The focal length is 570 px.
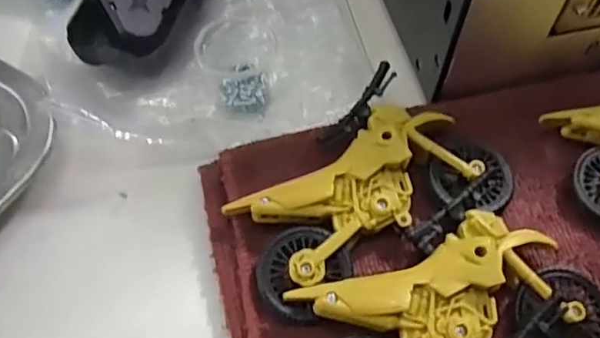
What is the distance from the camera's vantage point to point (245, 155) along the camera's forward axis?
25.9 cm

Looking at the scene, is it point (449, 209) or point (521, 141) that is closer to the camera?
point (449, 209)

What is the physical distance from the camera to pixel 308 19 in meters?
0.32

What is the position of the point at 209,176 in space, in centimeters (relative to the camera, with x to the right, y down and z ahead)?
(-4.0, 0.3, 25.5)

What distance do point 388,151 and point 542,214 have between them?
0.249 feet

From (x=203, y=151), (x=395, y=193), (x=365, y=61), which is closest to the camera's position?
(x=395, y=193)

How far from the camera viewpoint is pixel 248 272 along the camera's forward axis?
0.769 feet

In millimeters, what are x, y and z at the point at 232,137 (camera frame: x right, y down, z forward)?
(-32, -15, 274)

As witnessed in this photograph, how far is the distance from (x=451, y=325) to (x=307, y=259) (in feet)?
0.20

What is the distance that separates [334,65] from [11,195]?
0.17m

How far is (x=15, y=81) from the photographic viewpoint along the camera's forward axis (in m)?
0.27

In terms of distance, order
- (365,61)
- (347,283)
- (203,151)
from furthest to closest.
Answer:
1. (365,61)
2. (203,151)
3. (347,283)

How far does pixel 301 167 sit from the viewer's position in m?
0.26

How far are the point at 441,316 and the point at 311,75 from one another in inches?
5.59

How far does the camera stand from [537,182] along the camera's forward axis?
0.26 meters

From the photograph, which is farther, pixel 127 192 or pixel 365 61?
pixel 365 61

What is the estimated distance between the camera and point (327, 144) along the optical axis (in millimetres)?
257

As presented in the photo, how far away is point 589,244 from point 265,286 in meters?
0.14

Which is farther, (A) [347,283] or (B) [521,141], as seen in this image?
(B) [521,141]

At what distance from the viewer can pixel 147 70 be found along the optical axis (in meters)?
0.29

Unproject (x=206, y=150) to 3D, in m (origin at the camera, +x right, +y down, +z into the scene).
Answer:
(-0.044, -0.009, 0.267)

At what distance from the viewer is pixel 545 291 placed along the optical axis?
216 mm

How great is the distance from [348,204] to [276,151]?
45 mm
